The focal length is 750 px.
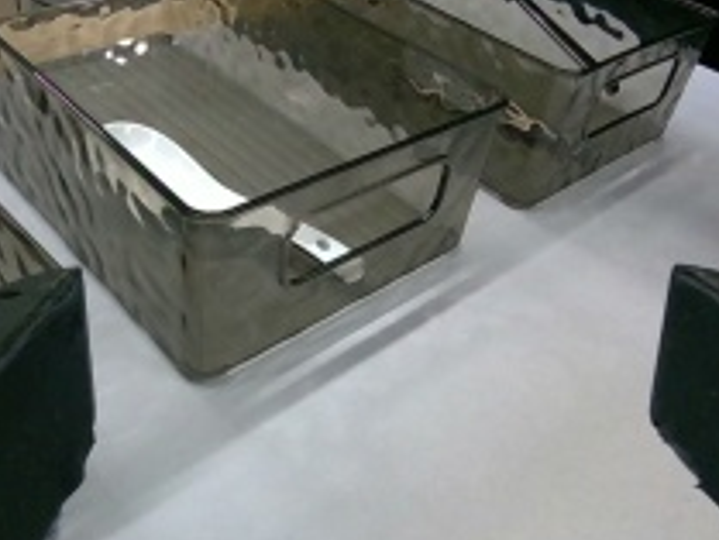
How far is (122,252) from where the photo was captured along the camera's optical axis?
0.267 meters

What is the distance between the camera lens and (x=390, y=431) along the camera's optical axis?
0.264 metres

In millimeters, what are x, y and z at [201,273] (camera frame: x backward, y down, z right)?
(-231, 1, -50)

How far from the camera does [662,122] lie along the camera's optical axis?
45.0cm

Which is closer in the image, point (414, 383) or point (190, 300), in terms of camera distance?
point (190, 300)

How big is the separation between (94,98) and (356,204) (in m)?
0.165

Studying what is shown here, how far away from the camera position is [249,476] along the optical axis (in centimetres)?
24.2

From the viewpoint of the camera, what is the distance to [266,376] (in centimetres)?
27.4

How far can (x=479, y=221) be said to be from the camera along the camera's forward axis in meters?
0.369

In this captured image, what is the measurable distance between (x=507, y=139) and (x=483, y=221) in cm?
4.2

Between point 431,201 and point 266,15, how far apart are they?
0.147m

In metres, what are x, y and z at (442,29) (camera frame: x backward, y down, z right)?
(-0.370, -0.120, 0.040)

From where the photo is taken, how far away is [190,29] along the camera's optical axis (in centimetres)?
45.4

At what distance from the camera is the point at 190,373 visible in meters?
0.264

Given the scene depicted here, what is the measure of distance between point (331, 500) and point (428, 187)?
0.150 metres

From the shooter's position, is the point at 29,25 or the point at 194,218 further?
the point at 29,25

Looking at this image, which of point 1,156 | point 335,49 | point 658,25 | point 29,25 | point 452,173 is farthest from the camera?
point 658,25

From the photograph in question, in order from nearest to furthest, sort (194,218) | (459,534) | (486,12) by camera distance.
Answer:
1. (194,218)
2. (459,534)
3. (486,12)

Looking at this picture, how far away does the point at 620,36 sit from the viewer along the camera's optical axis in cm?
46.4

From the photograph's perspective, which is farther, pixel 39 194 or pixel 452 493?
pixel 39 194

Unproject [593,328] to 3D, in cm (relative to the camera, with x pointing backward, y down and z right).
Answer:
(-32.1, 2.4, 9.8)

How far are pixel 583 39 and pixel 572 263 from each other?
196mm

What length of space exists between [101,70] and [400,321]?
24.9 centimetres
